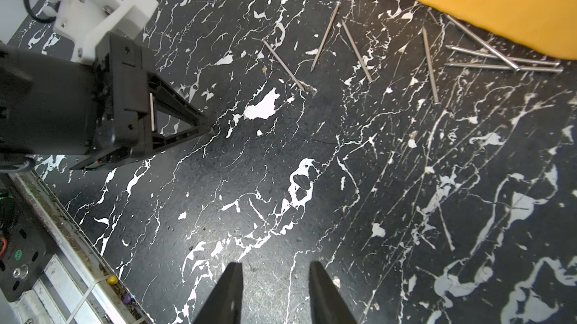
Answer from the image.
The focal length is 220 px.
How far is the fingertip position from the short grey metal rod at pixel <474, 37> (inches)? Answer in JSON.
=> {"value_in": 9.4}
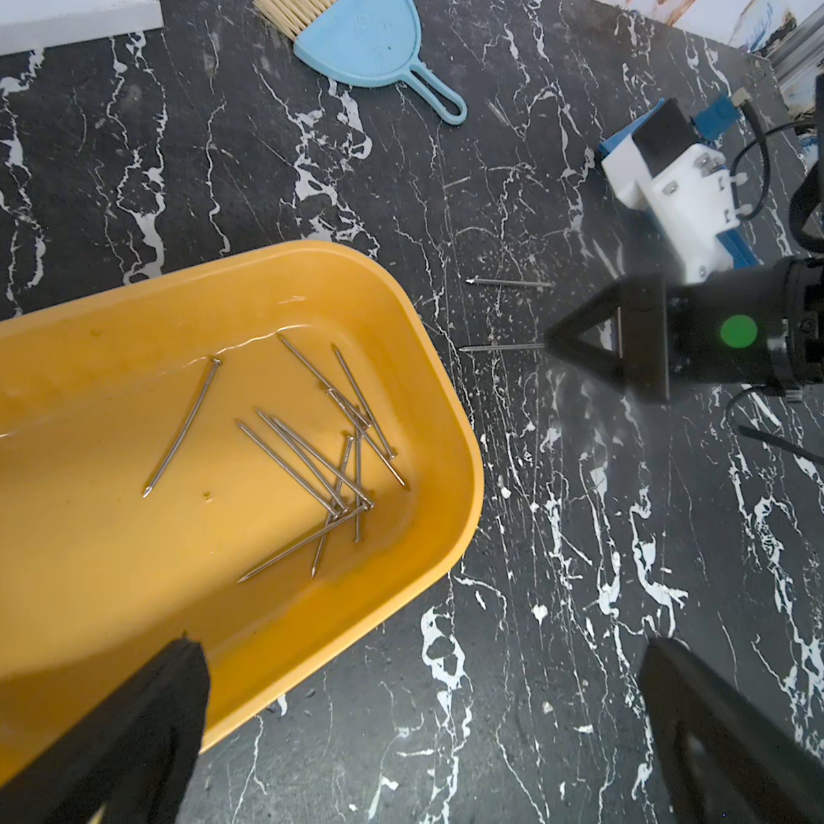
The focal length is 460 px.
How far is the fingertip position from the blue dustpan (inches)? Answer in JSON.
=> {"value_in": 15.2}
